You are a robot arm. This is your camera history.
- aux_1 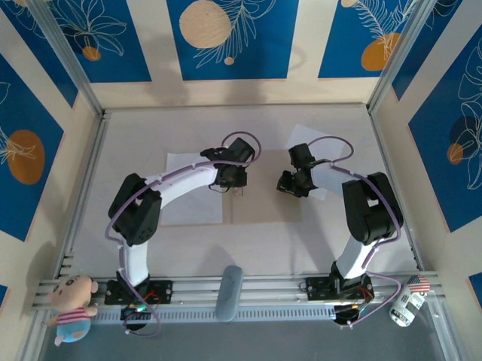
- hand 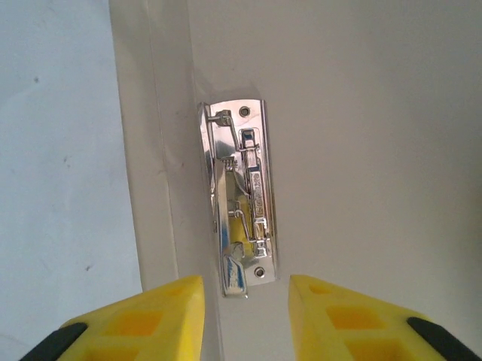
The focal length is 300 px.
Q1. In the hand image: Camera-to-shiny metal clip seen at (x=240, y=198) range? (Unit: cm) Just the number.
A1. 16.3

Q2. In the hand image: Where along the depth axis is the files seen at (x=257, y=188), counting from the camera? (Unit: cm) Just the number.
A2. 16.4

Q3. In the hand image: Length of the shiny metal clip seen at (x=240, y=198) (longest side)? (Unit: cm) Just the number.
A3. 10.3

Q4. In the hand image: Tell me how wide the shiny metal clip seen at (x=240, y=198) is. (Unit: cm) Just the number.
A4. 3.4

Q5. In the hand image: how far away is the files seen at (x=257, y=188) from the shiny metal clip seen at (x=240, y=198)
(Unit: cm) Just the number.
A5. 1.1

